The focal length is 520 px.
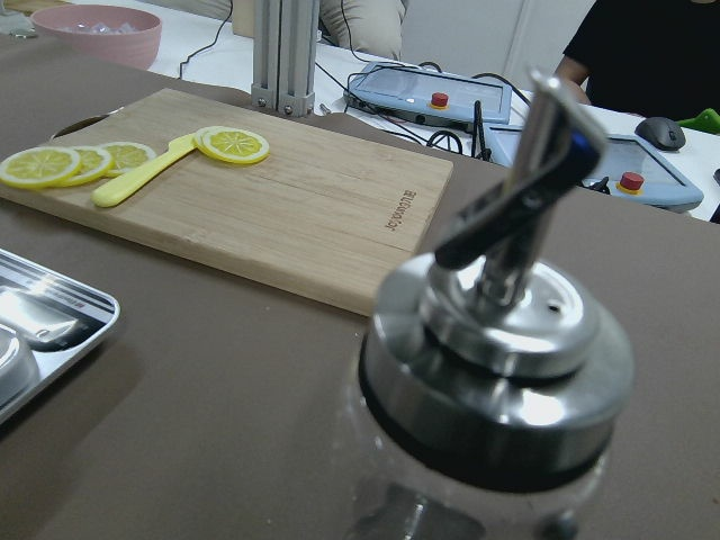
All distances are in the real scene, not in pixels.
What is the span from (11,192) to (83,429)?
9.00 inches

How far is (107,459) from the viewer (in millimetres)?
242

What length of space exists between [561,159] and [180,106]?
1.753ft

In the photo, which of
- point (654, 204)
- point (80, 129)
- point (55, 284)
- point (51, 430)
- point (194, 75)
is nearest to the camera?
point (51, 430)

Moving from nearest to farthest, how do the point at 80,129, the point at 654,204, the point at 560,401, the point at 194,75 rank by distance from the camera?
the point at 560,401 → the point at 80,129 → the point at 654,204 → the point at 194,75

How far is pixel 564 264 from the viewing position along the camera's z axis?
0.423m

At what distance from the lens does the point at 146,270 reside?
1.157ft

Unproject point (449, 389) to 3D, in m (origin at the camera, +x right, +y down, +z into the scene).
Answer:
(0.015, 0.020, 0.087)

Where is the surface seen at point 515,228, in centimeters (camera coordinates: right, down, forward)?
(2.5, -0.6, 8.6)

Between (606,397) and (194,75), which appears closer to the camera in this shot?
(606,397)

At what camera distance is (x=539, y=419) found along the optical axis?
0.084 metres

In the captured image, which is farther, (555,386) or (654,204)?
(654,204)

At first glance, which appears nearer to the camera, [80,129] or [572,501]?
[572,501]

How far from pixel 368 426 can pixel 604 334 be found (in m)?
0.049

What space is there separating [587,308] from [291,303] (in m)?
0.264

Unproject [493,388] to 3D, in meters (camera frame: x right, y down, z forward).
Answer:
(0.022, 0.020, 0.087)

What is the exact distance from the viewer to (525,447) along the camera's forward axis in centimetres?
8.5

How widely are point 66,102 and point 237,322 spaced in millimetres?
388

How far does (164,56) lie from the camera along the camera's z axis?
1041mm

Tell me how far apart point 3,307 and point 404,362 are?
0.276 meters

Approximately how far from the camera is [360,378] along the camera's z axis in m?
0.106

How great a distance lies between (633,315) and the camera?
38.1cm

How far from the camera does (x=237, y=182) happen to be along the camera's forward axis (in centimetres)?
43.0
